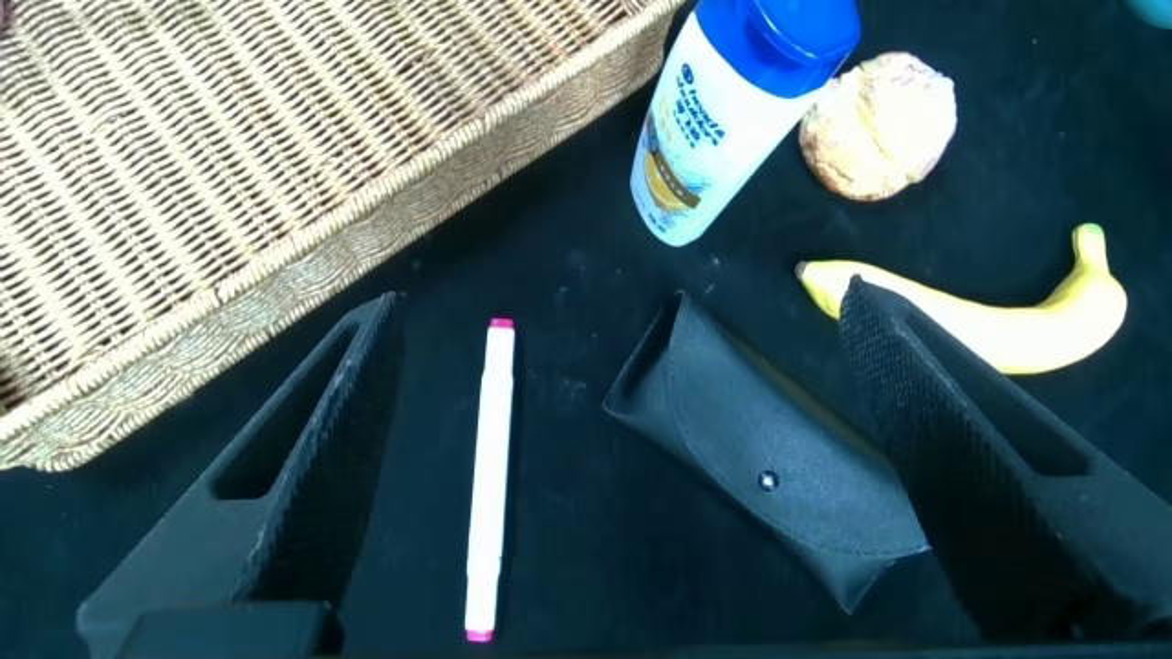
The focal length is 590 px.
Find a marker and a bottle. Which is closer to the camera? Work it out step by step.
Marker: pixel (489, 476), depth ≈ 28.8 cm
Bottle: pixel (762, 48), depth ≈ 17.9 cm
Comparison: 17.9 < 28.8
Closer to the camera: bottle
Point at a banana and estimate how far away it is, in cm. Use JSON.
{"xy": [1031, 339], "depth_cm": 30.2}
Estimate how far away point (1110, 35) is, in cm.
38.5
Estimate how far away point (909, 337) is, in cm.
9.7
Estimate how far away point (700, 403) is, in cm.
27.8
